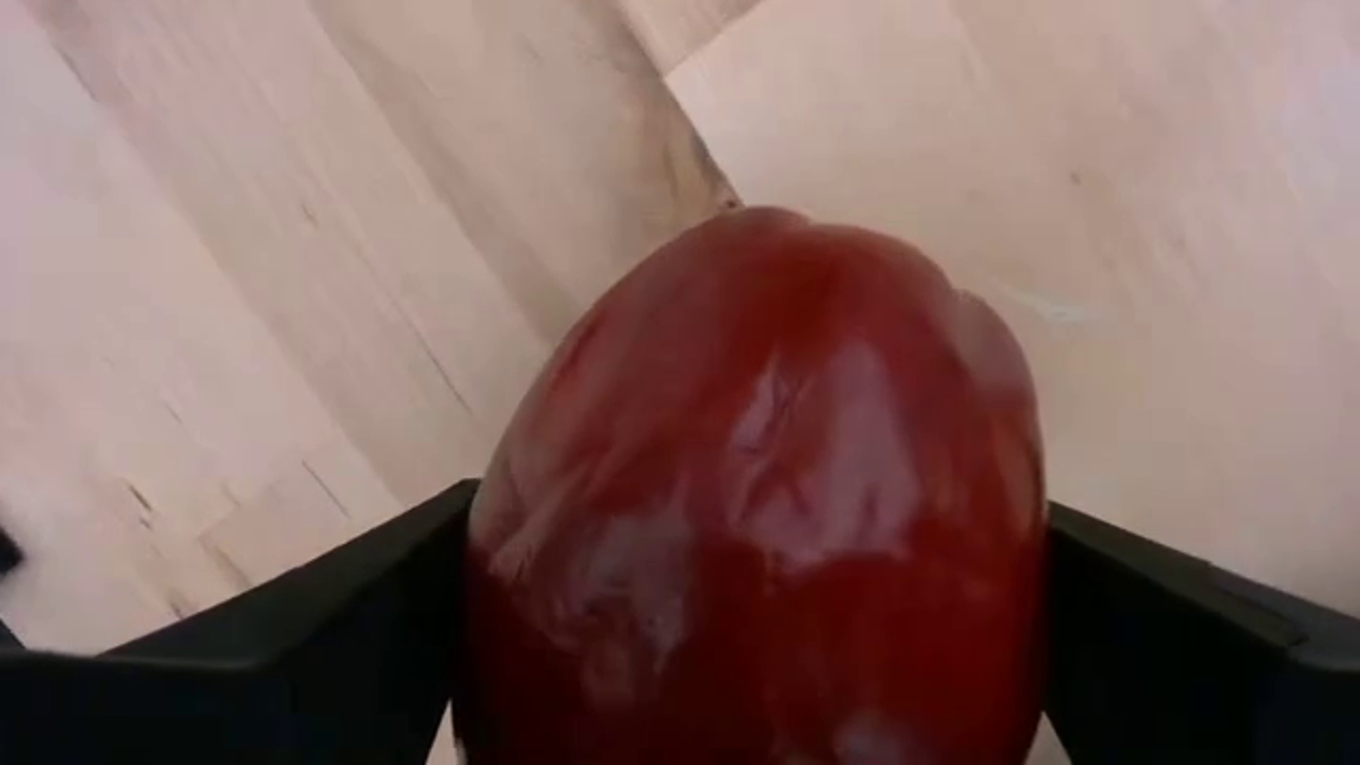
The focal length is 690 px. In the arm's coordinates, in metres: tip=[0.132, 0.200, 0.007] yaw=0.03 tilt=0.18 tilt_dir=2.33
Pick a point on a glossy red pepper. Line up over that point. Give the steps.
Glossy red pepper: at (768, 489)
Spot straight below the gripper: (741, 504)
Gap right in the image ≈ 0.004 m
Gap up in the image ≈ 0.018 m
Image right, in the arm's axes = (cos(yaw), sin(yaw)) = (cos(0.03), sin(0.03)) = (1.000, 0.030)
Image up, in the arm's axes = (-sin(yaw), cos(yaw)) = (-0.030, 1.000)
Move = gap right · image right + gap up · image up = 0.004 · (1.000, 0.030) + 0.018 · (-0.030, 1.000) = (0.003, 0.018) m
Goal = tip + move = (0.132, 0.200) + (0.003, 0.018) = (0.135, 0.218) m
Length of the move = √(0.003² + 0.018²) = 0.018 m
Lined up to begin with (within 0.02 m)? 0.018 < 0.02, so yes
